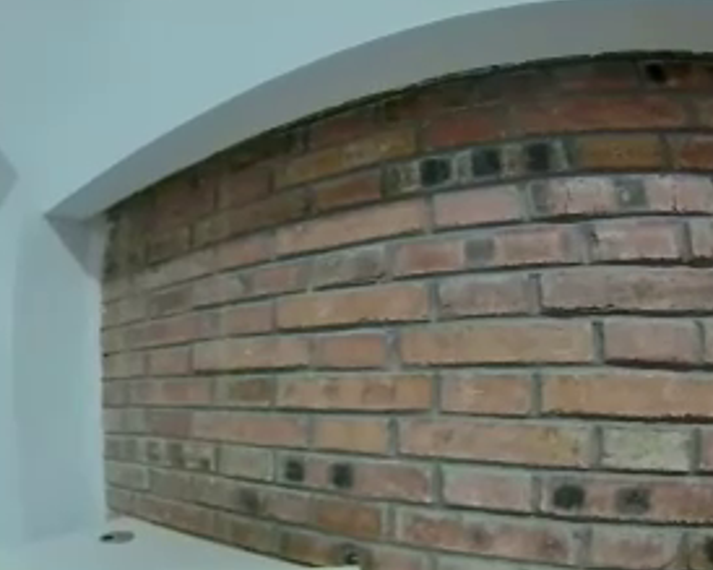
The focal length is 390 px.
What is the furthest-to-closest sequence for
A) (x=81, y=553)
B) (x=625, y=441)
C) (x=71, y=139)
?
1. (x=71, y=139)
2. (x=81, y=553)
3. (x=625, y=441)

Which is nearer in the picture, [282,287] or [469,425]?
[469,425]

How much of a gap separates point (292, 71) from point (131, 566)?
743 mm

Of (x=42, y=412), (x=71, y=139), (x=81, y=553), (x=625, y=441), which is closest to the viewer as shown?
(x=625, y=441)

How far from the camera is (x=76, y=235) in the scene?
2.571ft

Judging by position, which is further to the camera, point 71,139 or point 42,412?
point 71,139

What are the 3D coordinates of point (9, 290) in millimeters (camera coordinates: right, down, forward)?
(-698, -40, 631)

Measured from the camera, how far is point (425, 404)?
19.16 inches

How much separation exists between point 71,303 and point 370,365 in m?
0.678

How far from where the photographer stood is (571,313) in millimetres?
458

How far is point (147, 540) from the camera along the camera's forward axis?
0.524 m

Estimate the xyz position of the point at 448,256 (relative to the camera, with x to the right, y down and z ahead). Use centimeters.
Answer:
(11.8, -3.8, 52.8)

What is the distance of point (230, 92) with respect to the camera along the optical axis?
1.746 ft

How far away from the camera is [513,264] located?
497 mm

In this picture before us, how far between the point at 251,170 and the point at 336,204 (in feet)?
0.622

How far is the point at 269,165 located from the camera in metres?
0.678

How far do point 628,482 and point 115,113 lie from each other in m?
0.939

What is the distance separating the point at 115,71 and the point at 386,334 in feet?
2.316

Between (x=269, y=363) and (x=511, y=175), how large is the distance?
0.424m

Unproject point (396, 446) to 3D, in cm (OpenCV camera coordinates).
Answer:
(5.8, 20.4, 48.5)

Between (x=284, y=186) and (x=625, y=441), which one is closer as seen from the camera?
(x=625, y=441)

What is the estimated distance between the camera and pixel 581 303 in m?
0.456

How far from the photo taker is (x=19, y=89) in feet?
2.344
